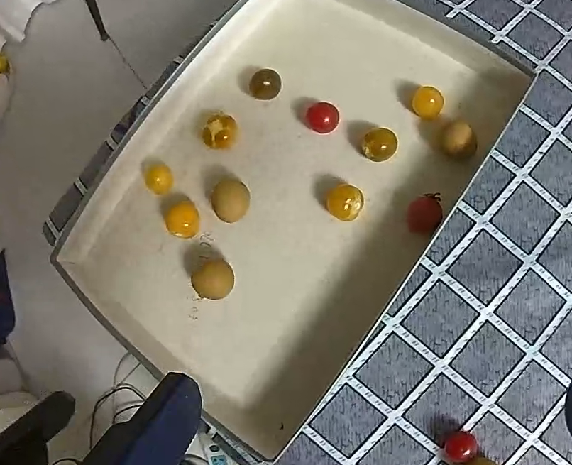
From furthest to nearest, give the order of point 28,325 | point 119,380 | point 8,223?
1. point 8,223
2. point 28,325
3. point 119,380

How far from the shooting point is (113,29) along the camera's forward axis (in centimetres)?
113.7

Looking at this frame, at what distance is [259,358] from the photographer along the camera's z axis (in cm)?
27.1

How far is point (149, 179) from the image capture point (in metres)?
0.299

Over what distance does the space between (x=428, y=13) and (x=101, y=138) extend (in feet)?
3.226

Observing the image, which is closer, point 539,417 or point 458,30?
point 539,417

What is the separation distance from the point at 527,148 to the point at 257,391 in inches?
9.45

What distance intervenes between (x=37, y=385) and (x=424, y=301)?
1.108 m

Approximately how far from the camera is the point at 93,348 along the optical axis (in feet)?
3.107

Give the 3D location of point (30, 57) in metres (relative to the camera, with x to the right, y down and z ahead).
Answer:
(-0.912, -0.591, 1.231)

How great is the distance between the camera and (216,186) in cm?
27.7

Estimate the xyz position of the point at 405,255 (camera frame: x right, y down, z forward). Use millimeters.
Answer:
(73, 14, 261)

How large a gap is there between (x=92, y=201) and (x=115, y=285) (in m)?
0.063

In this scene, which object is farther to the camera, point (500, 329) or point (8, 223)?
point (8, 223)

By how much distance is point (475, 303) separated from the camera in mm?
247

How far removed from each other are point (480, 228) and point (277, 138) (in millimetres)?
148

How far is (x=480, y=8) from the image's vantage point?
287 mm

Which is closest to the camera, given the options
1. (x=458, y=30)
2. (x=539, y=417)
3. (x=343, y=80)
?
(x=539, y=417)

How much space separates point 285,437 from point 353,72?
0.249 m

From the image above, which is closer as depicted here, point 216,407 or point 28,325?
point 216,407

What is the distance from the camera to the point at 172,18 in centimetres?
108.3

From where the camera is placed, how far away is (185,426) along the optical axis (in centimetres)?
10.0

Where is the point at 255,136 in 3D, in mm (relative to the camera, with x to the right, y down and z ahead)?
(-23, -66, 301)
